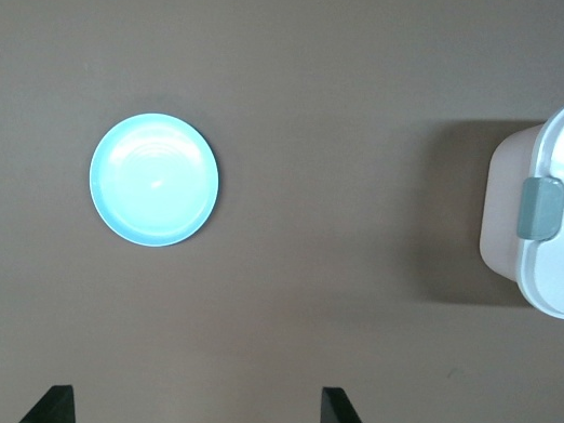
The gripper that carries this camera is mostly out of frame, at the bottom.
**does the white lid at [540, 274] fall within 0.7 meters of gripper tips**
yep

